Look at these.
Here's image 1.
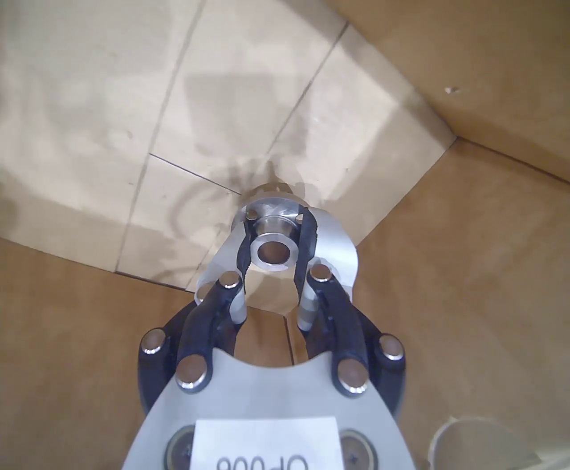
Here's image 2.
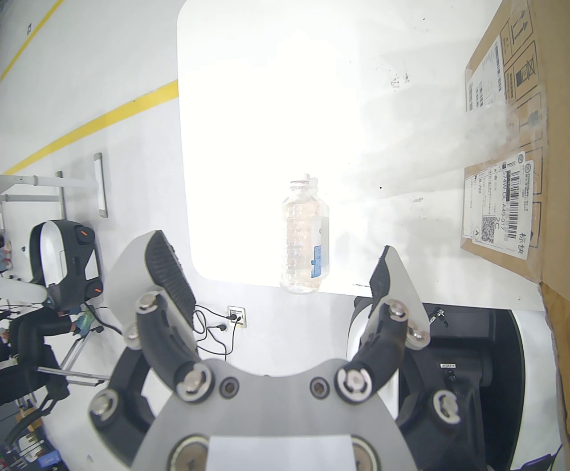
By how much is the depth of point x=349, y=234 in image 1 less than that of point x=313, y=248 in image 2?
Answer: 13.1 centimetres
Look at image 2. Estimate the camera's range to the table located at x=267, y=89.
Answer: 36.5 centimetres
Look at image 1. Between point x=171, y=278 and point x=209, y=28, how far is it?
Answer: 17.7 centimetres
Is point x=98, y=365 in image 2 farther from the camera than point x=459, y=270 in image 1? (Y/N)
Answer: Y
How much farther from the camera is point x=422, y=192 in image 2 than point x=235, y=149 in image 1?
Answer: 16.1 centimetres
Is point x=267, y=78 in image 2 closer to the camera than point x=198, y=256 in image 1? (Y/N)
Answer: N
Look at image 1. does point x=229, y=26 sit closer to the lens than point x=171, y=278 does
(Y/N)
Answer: Y
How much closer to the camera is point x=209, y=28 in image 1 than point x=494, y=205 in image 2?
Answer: 9.3 centimetres
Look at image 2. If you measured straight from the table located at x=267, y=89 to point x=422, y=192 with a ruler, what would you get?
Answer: 30.4 centimetres
